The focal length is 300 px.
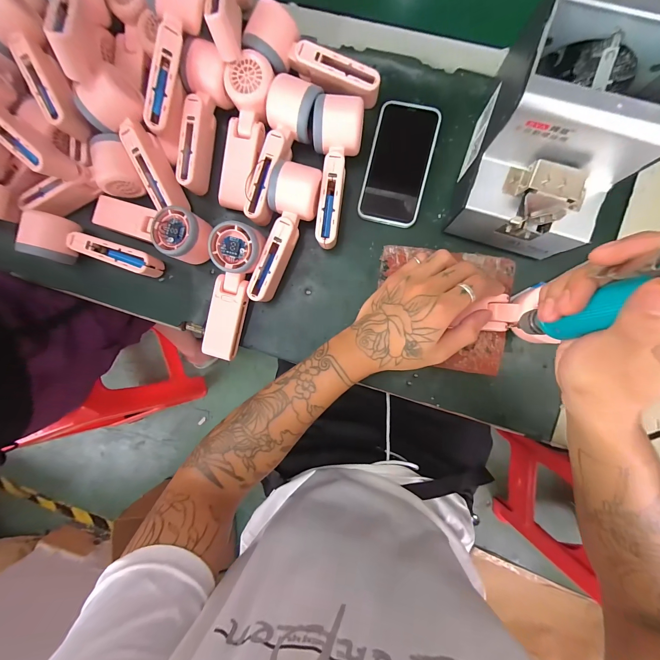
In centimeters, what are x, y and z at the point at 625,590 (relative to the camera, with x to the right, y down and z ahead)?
(25.6, 22.5, 25.8)

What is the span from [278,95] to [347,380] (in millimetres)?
339

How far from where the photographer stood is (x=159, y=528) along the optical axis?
0.894ft

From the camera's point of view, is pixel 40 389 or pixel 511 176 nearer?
pixel 511 176

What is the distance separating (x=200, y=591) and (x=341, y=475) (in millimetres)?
230

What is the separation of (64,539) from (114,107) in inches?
54.41

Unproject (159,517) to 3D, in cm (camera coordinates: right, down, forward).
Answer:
(-15.9, 17.6, 28.0)

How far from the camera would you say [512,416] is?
362mm

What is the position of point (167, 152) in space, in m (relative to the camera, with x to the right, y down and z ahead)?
(-0.207, -0.227, 0.382)

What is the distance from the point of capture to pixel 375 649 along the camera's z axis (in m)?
0.218

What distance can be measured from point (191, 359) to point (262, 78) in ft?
2.831

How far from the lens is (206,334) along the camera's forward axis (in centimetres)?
37.9

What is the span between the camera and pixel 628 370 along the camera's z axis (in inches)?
6.72

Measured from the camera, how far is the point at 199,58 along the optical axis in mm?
340

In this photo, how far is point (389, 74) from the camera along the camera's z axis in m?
0.368

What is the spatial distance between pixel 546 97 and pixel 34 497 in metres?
1.626

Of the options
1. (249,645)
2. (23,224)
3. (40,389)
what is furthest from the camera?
(40,389)

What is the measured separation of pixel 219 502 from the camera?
0.308 metres

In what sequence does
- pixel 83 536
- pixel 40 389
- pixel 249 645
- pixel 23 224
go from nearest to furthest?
pixel 249 645 → pixel 23 224 → pixel 40 389 → pixel 83 536

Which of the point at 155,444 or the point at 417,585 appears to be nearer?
the point at 417,585

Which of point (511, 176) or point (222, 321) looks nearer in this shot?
point (511, 176)

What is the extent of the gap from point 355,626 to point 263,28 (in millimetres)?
583

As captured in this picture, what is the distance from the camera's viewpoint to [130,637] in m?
0.199
